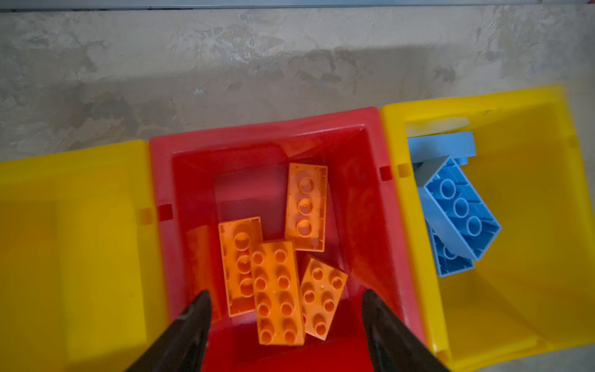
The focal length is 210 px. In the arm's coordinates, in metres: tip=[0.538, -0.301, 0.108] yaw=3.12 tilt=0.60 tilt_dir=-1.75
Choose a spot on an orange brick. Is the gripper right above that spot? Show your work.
Orange brick: at (273, 256)
Going straight down, the gripper lands at: (276, 268)
Error right in the image ≈ -0.001 m
Error up in the image ≈ 0.008 m
Image right, in the arm's axes = (cos(yaw), sin(yaw)) = (cos(3.12), sin(3.12)) = (-1.000, 0.022)
Image up, in the arm's axes = (-sin(yaw), cos(yaw)) = (-0.022, -1.000)
Move = error right * image right + error up * image up = -0.001 * (-1.000, 0.022) + 0.008 * (-0.022, -1.000) = (0.001, -0.008) m
Target = tip + move = (0.538, -0.301) + (0.001, -0.008) = (0.539, -0.309) m
Length of the move = sqrt(0.001^2 + (-0.008)^2) = 0.008 m
Lined up (within 0.02 m)? 0.008 < 0.02, so yes
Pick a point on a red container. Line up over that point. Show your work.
Red container: at (218, 181)
Going straight down, the gripper lands at: (276, 268)
Error right in the image ≈ -0.046 m
Error up in the image ≈ 0.059 m
Image right, in the arm's axes = (cos(yaw), sin(yaw)) = (cos(3.12), sin(3.12)) = (-1.000, 0.022)
Image up, in the arm's axes = (-sin(yaw), cos(yaw)) = (-0.022, -1.000)
Move = error right * image right + error up * image up = -0.046 * (-1.000, 0.022) + 0.059 * (-0.022, -1.000) = (0.045, -0.060) m
Target = tip + move = (0.538, -0.301) + (0.045, -0.060) = (0.583, -0.361) m
Length of the move = sqrt(0.045^2 + (-0.060)^2) = 0.075 m
Lined up before the move (within 0.02 m)? 0.075 >= 0.02, so no
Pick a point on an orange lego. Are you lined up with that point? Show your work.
Orange lego: at (306, 185)
Going straight down, the gripper lands at: (276, 268)
Error right in the image ≈ 0.026 m
Error up in the image ≈ 0.056 m
Image right, in the arm's axes = (cos(yaw), sin(yaw)) = (cos(3.12), sin(3.12)) = (-1.000, 0.022)
Image up, in the arm's axes = (-sin(yaw), cos(yaw)) = (-0.022, -1.000)
Move = error right * image right + error up * image up = 0.026 * (-1.000, 0.022) + 0.056 * (-0.022, -1.000) = (-0.027, -0.055) m
Target = tip + move = (0.538, -0.301) + (-0.027, -0.055) = (0.511, -0.356) m
Length of the move = sqrt((-0.027)^2 + (-0.055)^2) = 0.061 m
Lined up (within 0.02 m)? 0.061 >= 0.02, so no
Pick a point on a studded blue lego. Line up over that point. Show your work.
Studded blue lego: at (461, 220)
Going straight down, the gripper lands at: (276, 268)
Error right in the image ≈ 0.131 m
Error up in the image ≈ 0.030 m
Image right, in the arm's axes = (cos(yaw), sin(yaw)) = (cos(3.12), sin(3.12)) = (-1.000, 0.022)
Image up, in the arm's axes = (-sin(yaw), cos(yaw)) = (-0.022, -1.000)
Move = error right * image right + error up * image up = 0.131 * (-1.000, 0.022) + 0.030 * (-0.022, -1.000) = (-0.132, -0.027) m
Target = tip + move = (0.538, -0.301) + (-0.132, -0.027) = (0.406, -0.328) m
Length of the move = sqrt((-0.132)^2 + (-0.027)^2) = 0.135 m
Lined up before the move (within 0.02 m)? 0.135 >= 0.02, so no
